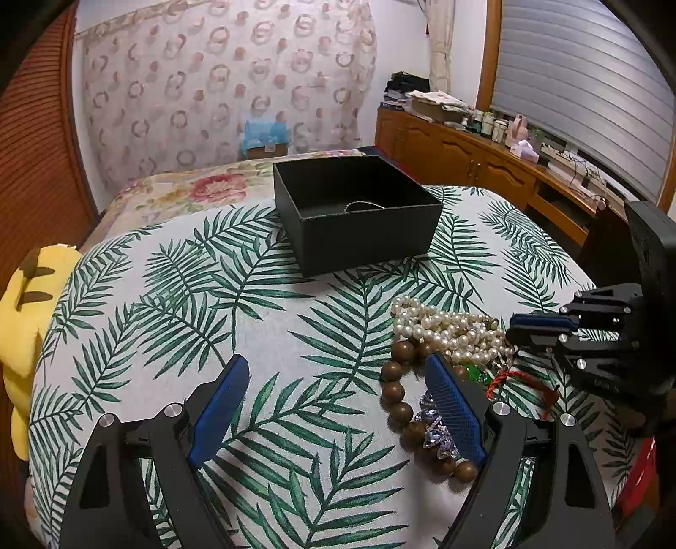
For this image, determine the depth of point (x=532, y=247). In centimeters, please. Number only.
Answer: 28
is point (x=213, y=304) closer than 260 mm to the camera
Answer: Yes.
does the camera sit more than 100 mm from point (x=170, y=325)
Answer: Yes.
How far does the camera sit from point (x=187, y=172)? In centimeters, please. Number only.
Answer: 109
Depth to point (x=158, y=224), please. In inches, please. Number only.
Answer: 10
